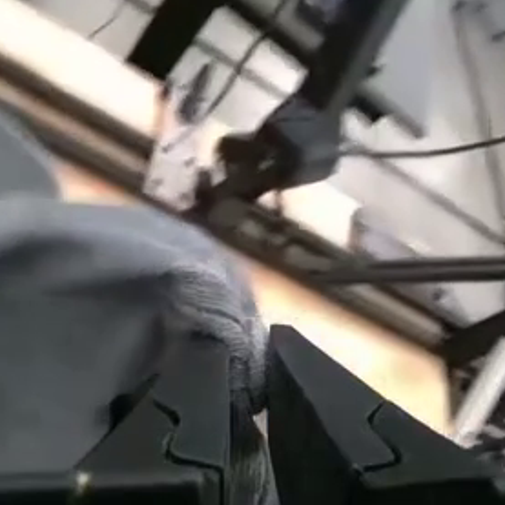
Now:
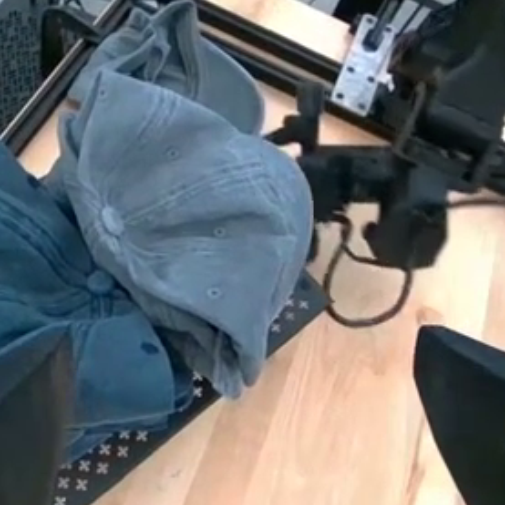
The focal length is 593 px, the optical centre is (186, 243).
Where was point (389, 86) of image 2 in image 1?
[215, 175]
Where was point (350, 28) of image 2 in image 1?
[161, 92]
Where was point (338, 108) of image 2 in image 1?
[151, 195]
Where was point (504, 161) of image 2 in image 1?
[332, 267]
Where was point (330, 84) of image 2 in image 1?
[144, 164]
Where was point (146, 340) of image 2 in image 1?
out of view
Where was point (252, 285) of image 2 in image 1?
out of view
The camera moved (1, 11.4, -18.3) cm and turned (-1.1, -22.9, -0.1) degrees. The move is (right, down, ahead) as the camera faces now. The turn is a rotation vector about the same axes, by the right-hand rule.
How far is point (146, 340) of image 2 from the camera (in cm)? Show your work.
Match in image 1: out of view, so can't triangulate
Depth by eye ~ 29.1 cm
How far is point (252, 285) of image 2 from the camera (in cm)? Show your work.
Match in image 1: out of view, so can't triangulate
Depth by eye ~ 34.3 cm
